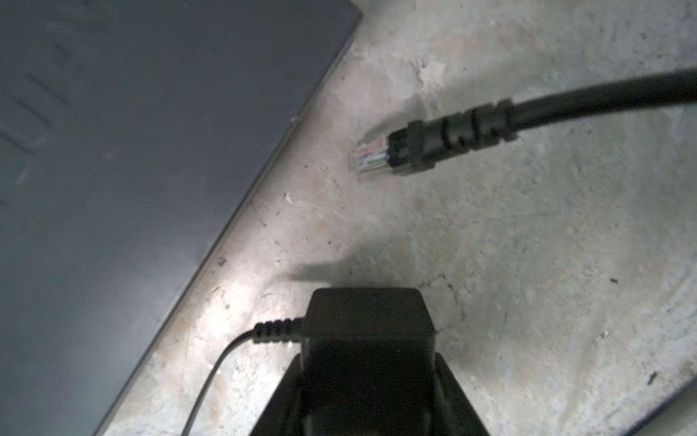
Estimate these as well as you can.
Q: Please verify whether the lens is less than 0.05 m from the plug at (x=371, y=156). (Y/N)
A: N.
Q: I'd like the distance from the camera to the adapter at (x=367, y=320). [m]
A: Approximately 0.081 m.
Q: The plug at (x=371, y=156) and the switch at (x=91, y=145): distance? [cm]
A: About 7.0 cm.
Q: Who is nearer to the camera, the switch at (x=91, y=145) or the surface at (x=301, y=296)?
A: The switch at (x=91, y=145) is closer.
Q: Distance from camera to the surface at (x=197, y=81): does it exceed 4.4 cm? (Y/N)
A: Y.
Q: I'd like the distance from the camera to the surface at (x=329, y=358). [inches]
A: Close to 3.0 in.
